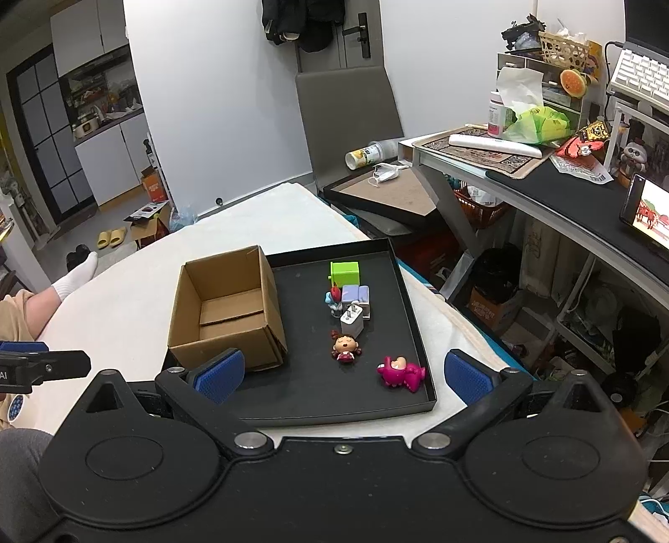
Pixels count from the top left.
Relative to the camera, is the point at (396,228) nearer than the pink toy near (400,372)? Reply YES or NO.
NO
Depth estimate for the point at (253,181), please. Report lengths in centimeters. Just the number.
170.0
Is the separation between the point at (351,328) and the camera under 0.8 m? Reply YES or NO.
YES
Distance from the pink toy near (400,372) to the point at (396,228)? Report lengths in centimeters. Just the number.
39.4
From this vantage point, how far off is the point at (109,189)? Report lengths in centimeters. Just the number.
207.6
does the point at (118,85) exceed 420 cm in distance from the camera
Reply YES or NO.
NO
